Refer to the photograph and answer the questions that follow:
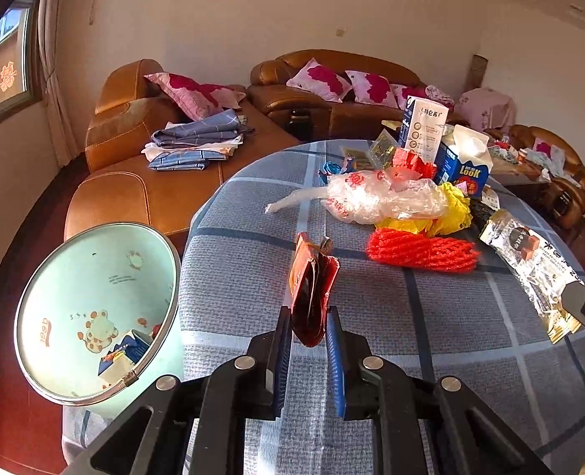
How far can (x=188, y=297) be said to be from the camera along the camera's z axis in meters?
0.18

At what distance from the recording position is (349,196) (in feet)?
0.76

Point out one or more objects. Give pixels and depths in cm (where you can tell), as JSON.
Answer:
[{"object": "table", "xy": [453, 353], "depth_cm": 15.3}, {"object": "red packet", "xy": [313, 286], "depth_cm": 11.4}, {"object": "bin", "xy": [57, 277]}]

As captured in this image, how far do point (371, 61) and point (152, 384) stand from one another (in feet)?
9.78

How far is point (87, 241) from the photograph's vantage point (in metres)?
0.25

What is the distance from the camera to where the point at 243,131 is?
3.258ft

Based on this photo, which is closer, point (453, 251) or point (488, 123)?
point (453, 251)

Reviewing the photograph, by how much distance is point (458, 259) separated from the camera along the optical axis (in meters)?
0.20

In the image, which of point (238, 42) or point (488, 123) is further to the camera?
point (488, 123)

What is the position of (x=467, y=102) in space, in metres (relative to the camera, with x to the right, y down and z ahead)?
(2.400, -1.941, 2.614)

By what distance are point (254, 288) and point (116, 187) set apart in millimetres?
836

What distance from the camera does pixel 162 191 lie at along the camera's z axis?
749 mm

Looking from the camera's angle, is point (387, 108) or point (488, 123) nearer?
point (387, 108)

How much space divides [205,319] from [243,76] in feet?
8.56

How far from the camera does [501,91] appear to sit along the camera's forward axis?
2460 mm

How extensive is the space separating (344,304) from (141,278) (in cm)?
27.2

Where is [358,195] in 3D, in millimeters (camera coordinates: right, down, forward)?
(59, -38, 224)

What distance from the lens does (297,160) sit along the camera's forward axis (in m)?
0.36
